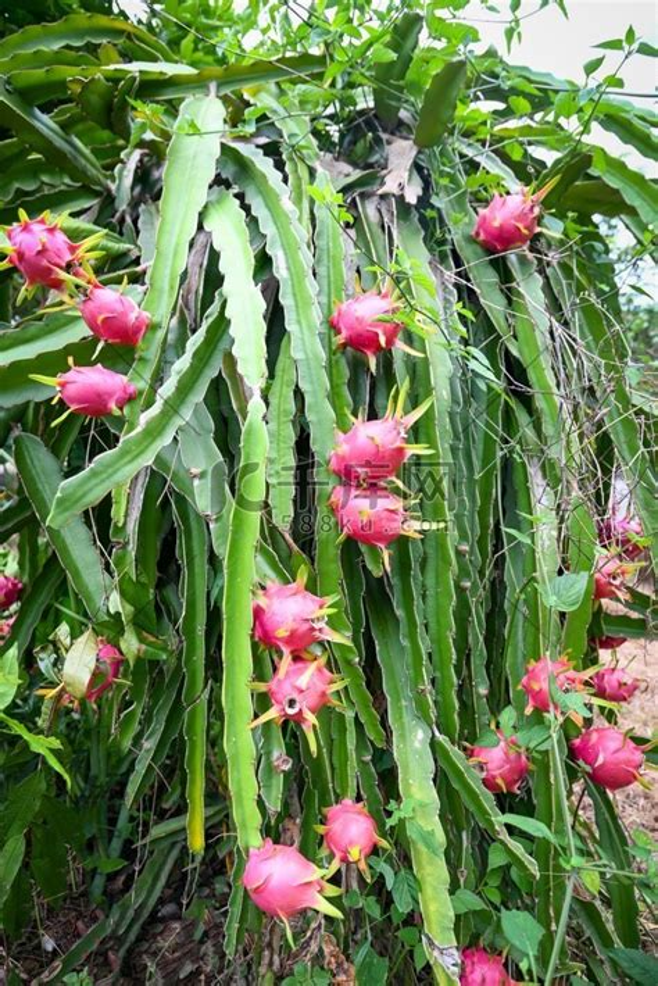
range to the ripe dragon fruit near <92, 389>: 1.4 m
